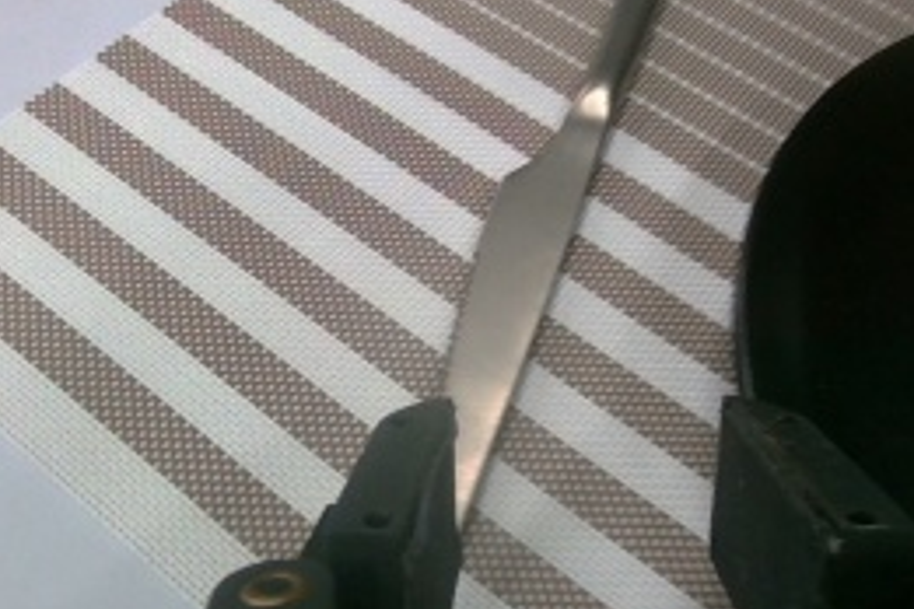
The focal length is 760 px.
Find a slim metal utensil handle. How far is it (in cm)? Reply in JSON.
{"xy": [544, 194], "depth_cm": 18.5}
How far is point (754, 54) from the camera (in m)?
0.207
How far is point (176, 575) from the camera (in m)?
0.145
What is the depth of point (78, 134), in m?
0.187
